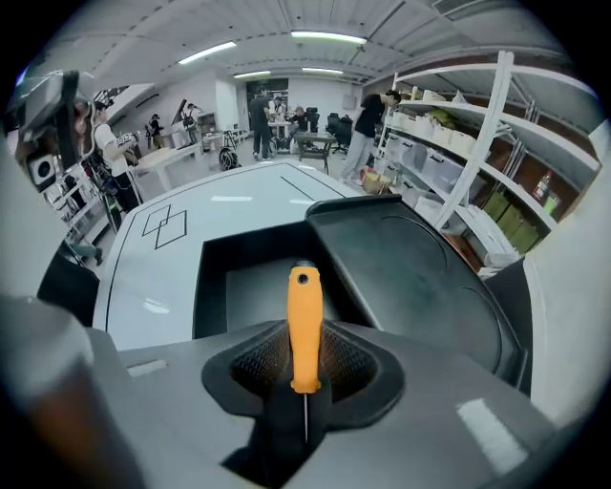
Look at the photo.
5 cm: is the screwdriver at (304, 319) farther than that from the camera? yes
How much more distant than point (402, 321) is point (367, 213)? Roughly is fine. 7 cm
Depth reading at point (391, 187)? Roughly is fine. 192 cm
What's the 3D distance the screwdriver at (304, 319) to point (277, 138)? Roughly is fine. 423 cm
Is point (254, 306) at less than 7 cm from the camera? no
